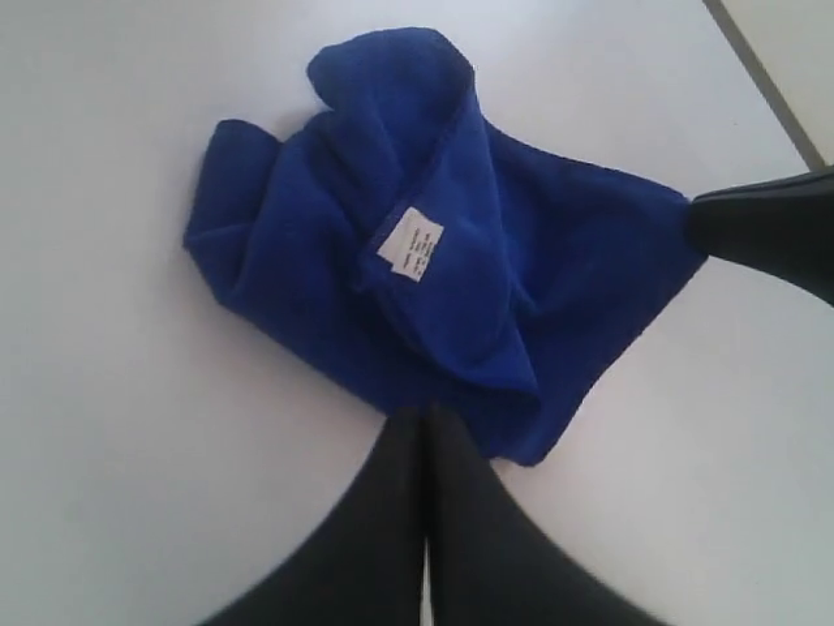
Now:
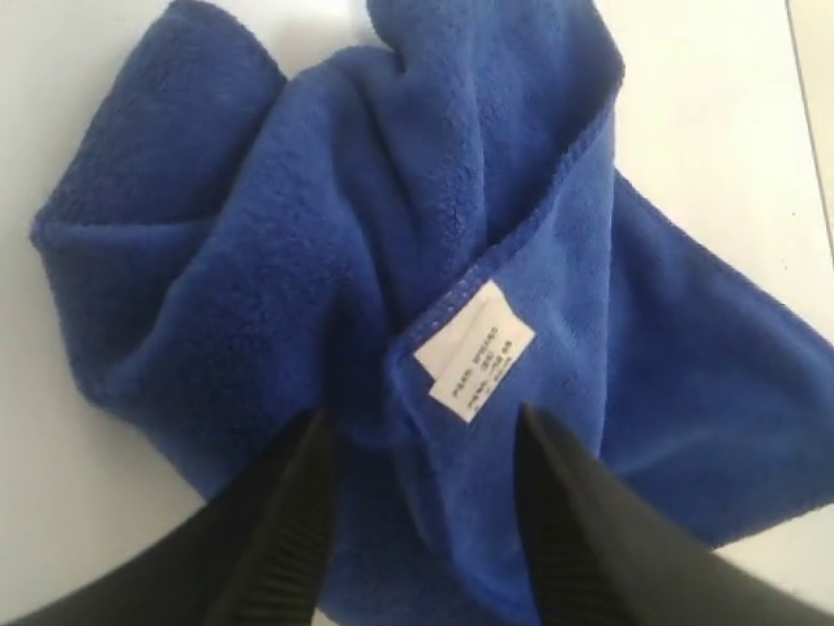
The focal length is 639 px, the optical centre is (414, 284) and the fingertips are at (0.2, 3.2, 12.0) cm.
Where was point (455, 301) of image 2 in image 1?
[392, 221]
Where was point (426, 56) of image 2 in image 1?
[345, 106]
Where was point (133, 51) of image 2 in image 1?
[206, 154]
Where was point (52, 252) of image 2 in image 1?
[192, 248]
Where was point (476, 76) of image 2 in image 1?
[379, 107]
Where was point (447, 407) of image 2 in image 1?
[404, 275]
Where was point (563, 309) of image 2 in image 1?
[466, 214]
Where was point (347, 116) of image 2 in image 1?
[314, 149]
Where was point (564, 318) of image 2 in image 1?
[467, 218]
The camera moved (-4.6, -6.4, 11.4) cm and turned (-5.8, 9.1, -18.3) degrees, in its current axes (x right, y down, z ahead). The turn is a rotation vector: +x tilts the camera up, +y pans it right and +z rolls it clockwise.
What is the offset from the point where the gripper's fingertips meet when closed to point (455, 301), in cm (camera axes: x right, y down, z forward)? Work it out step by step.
Same point in image 1: (392, 221)
Lens distortion: small
With the camera's turn undone = (392, 221) rotated by (5.8, -9.1, 18.3) degrees = (322, 134)
Parallax in y = 134 − 301 = -167 px
Pixels from centre = 134 − 284 = -150 px
Depth = (focal length × move down − pixels from centre × move ahead) / parallax = (639 × (-6.4) − (-150) × 11.4) / (-167) = (-4089.6 − (-1710)) / (-167) = -2379.6 / (-167) = 14.2 cm
Right of the camera = (x − centre x) × depth / focal length = (455 − 414) × 14.2 / 639 = 0.9 cm
Down from the camera = (y − centre y) × depth / focal length = (301 − 284) × 14.2 / 639 = 0.4 cm
Offset = (right, down, depth) − fingertips = (0.9, 0.4, 14.2) − (0.2, 3.2, 12.0) = (0.7, -2.8, 2.2) cm
Between the fingers? no
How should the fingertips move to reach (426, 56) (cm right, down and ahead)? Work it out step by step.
Same point in image 1: (345, 106)
Lens distortion: small
With the camera's turn undone = (345, 106) rotated by (5.8, -9.1, 18.3) degrees = (312, 0)
Parallax in x = 312 − 426 = -114 px
Pixels from centre = 312 − 414 = -102 px
Depth = (focal length × move right − pixels from centre × move ahead) / parallax = (639 × (-4.6) − (-102) × 11.4) / (-114) = (-2939.4 − (-1162.8)) / (-114) = -1776.6 / (-114) = 15.6 cm
Right of the camera = (x − centre x) × depth / focal length = (426 − 414) × 15.6 / 639 = 0.3 cm
Down from the camera = (y − centre y) × depth / focal length = (56 − 284) × 15.6 / 639 = -5.6 cm
Offset = (right, down, depth) − fingertips = (0.3, -5.6, 15.6) − (0.2, 3.2, 12.0) = (0.1, -8.8, 3.6) cm
Between the fingers? no
